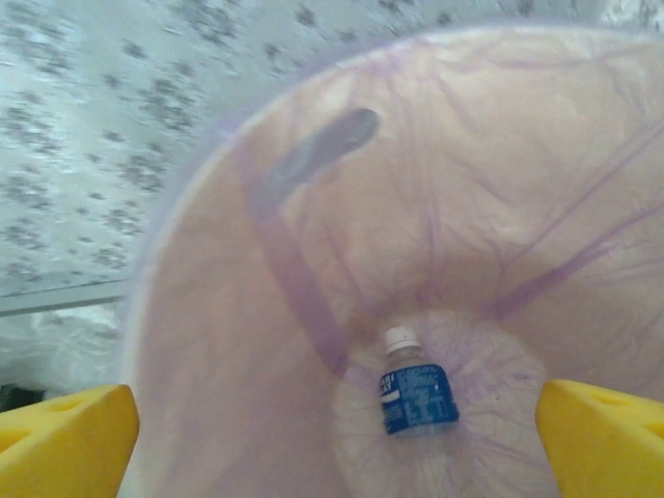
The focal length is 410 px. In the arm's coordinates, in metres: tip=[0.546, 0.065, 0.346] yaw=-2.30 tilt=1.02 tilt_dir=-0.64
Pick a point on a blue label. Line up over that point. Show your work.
Blue label: at (416, 393)
Where the gripper would land: (391, 481)
Gap right in the image ≈ 0.029 m
Gap up in the image ≈ 0.066 m
Image right, in the arm's axes = (cos(yaw), sin(yaw)) = (cos(-2.30), sin(-2.30)) = (-0.666, -0.746)
Image up, in the arm's axes = (-sin(yaw), cos(yaw)) = (0.746, -0.666)
Move = gap right × image right + gap up × image up = 0.029 × (-0.666, -0.746) + 0.066 × (0.746, -0.666) = (0.030, -0.066) m
New position = tip + move = (0.546, 0.065) + (0.030, -0.066) = (0.576, -0.001) m
Length of the move = √(0.030² + (-0.066)²) = 0.072 m
Already lined up (within 0.02 m)? 0.072 ≥ 0.02, so no
